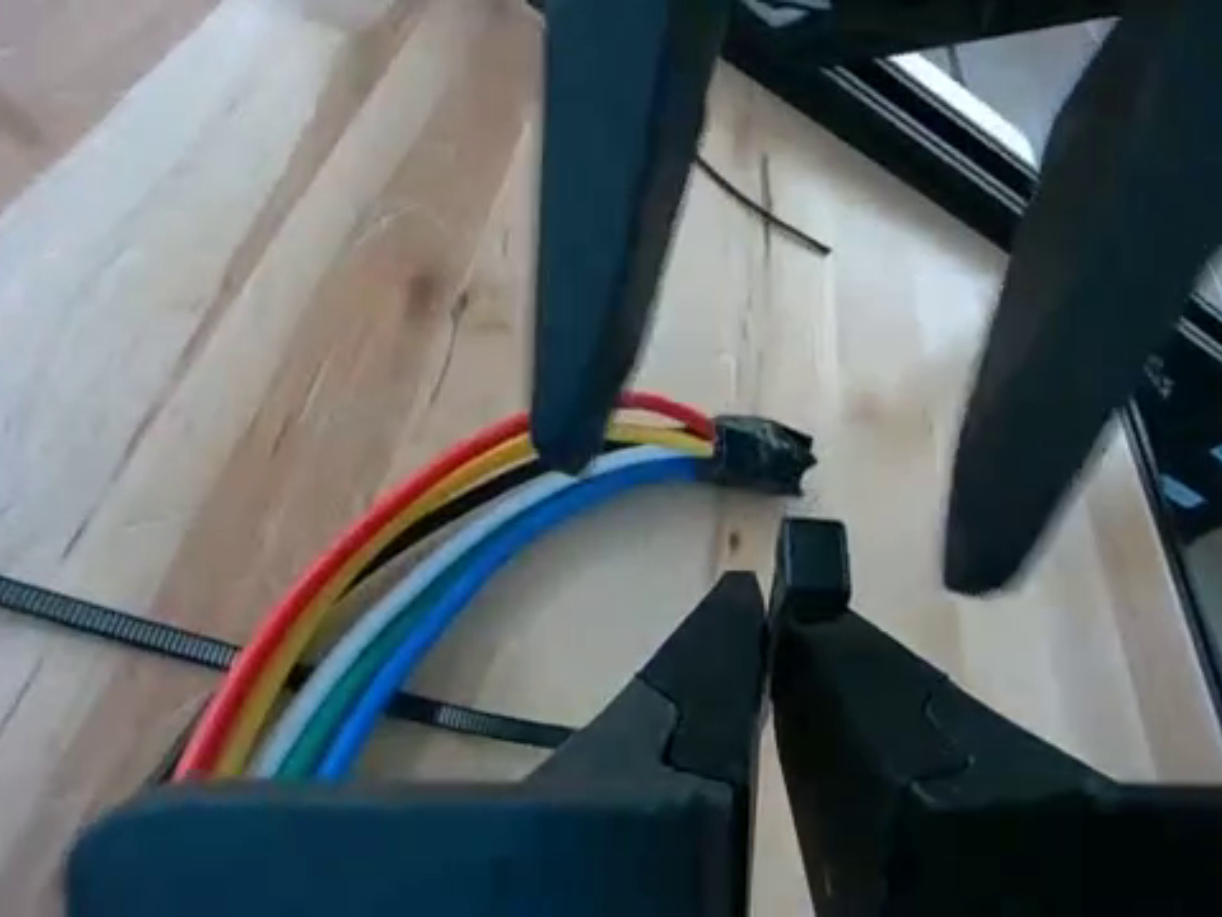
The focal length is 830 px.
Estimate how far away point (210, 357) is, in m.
0.171
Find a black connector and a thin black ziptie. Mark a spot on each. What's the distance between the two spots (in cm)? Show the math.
Black connector: at (762, 459), depth ≈ 23.6 cm
Thin black ziptie: at (95, 625), depth ≈ 13.6 cm
Offset across the image ≈ 12.4 cm
Depth offset = 23.6 - 13.6 = 10.0 cm
Straight-line distance = √(offset across the image² + depth offset²) = √(12.4² + 10.0²) = 15.9 cm
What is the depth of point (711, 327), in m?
0.270
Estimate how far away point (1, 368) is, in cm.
14.8
